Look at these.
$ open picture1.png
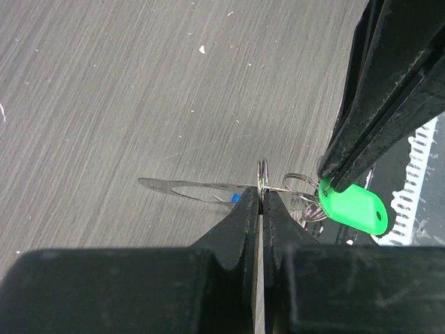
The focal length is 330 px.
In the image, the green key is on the right.
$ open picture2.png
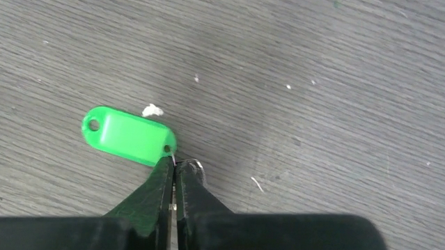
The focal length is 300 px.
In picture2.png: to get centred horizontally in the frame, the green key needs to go right.
